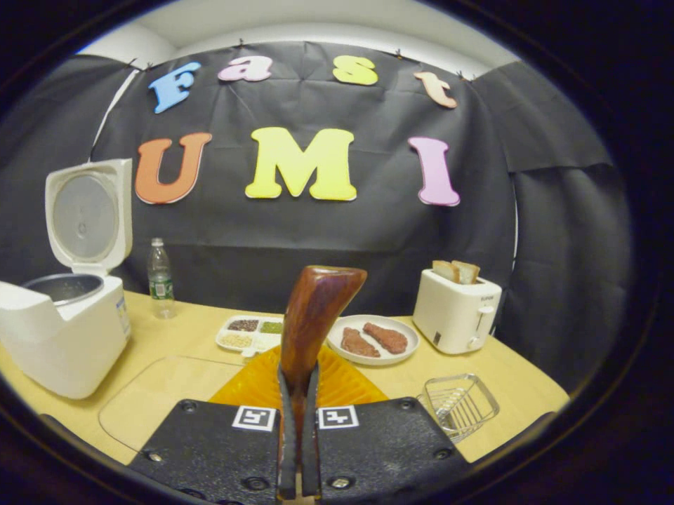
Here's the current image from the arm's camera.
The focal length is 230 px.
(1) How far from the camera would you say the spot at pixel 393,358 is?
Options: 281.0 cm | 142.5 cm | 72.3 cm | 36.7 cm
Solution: 36.7 cm
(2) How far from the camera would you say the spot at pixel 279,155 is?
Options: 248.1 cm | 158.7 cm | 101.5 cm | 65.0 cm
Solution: 65.0 cm
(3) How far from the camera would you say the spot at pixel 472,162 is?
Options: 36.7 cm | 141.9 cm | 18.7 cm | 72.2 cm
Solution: 72.2 cm
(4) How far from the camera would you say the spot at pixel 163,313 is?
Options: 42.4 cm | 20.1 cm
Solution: 42.4 cm
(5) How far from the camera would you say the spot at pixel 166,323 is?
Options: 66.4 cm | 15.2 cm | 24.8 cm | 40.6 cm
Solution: 40.6 cm
